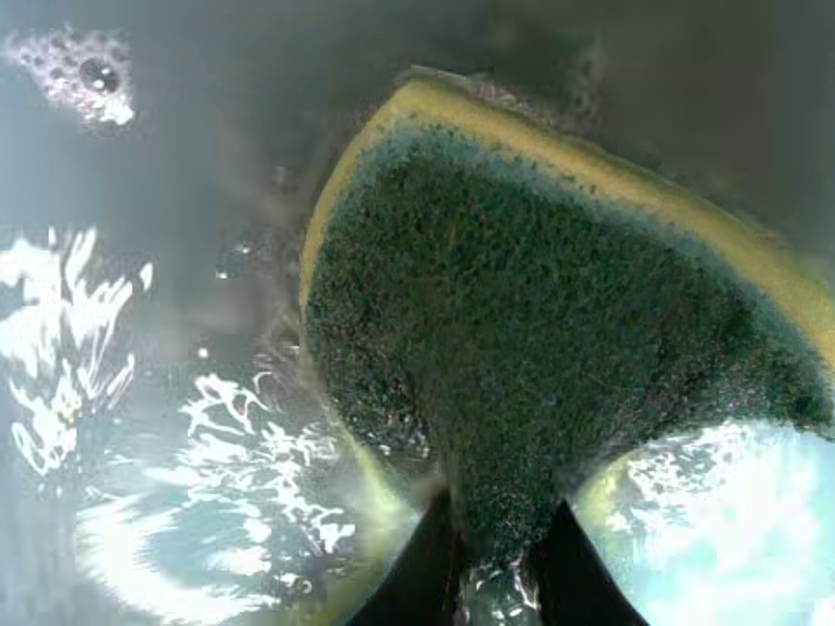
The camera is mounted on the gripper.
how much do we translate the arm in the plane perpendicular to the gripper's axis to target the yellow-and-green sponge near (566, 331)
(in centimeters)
Right 1.0 cm, up 3.6 cm.
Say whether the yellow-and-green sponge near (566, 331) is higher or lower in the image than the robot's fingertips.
Higher.
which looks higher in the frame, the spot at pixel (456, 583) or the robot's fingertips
The robot's fingertips.
